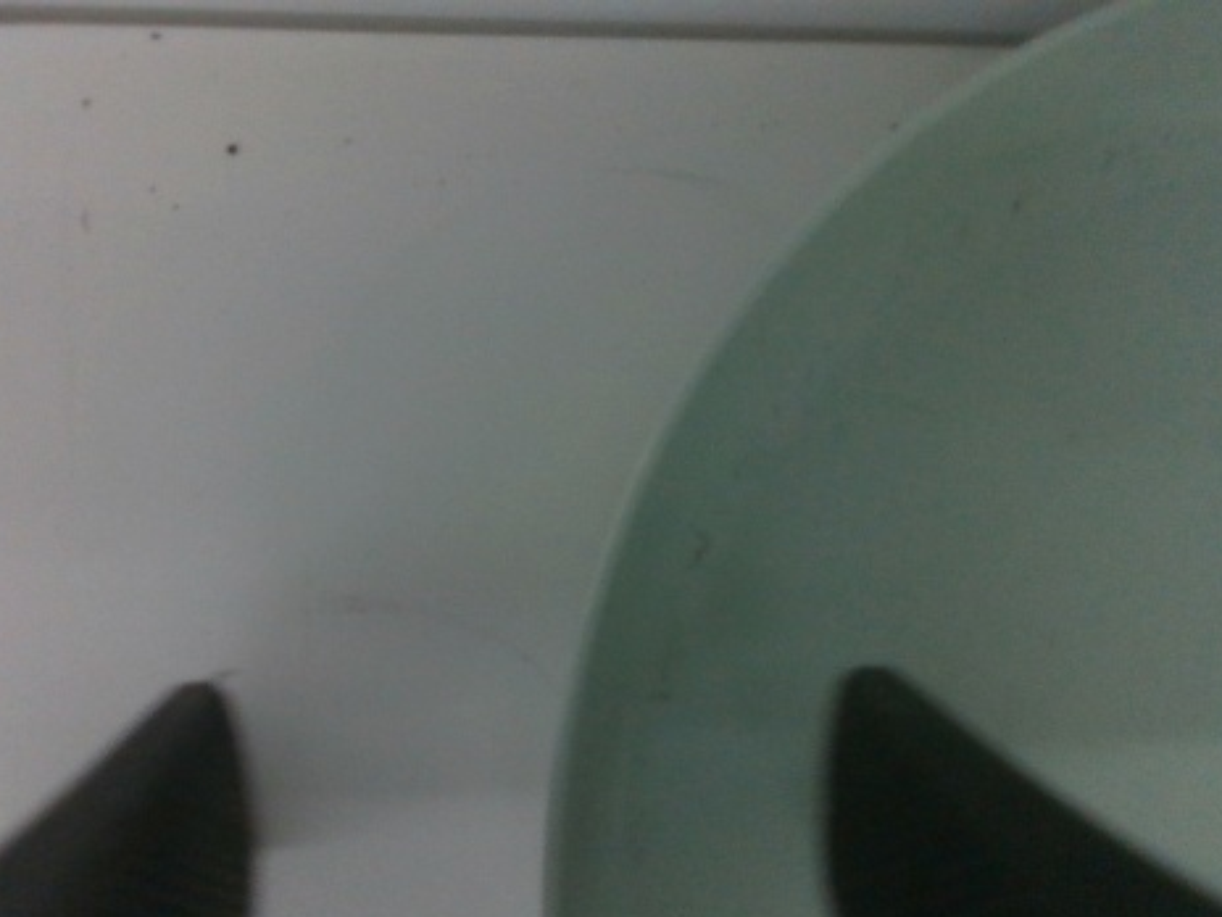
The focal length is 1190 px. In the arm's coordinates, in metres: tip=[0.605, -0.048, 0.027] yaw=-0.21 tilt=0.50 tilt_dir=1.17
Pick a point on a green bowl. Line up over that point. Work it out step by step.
Green bowl: pixel (996, 475)
Spot straight below the gripper: (528, 749)
Offset right in the picture ≈ 0.057 m
Offset up in the picture ≈ 0.029 m
Picture right, in the arm's axes = (cos(yaw), sin(yaw)) = (cos(-0.21), sin(-0.21)) = (0.978, -0.208)
Picture up, in the arm's axes = (-sin(yaw), cos(yaw)) = (0.208, 0.978)
Move = offset right × picture right + offset up × picture up = 0.057 × (0.978, -0.208) + 0.029 × (0.208, 0.978) = (0.062, 0.017) m
New position = tip + move = (0.605, -0.048) + (0.062, 0.017) = (0.667, -0.031) m
Distance to move = √(0.062² + 0.017²) = 0.064 m
Lined up before moving (within 0.02 m)? 0.064 ≥ 0.02, so no
